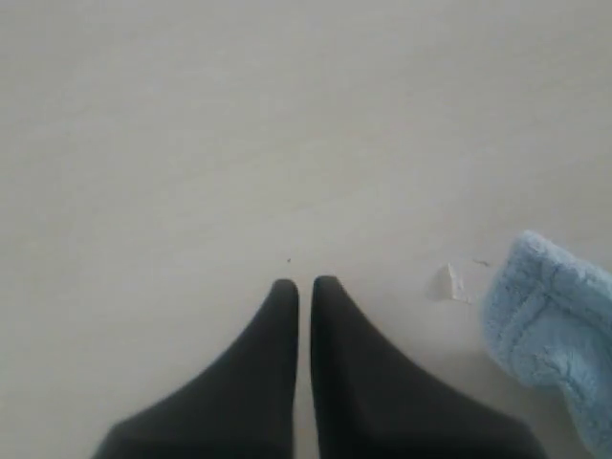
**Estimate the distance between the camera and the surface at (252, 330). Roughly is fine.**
88 mm.

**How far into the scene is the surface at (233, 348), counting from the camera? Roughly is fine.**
82 mm.

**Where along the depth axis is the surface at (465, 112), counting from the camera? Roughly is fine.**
229 mm.

